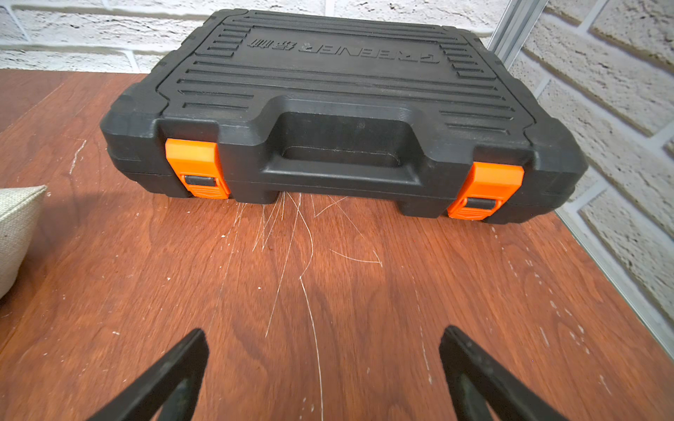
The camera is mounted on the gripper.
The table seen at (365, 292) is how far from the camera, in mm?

176 mm

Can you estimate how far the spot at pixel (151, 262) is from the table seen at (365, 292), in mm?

163 mm

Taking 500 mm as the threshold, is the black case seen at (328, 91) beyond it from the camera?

no

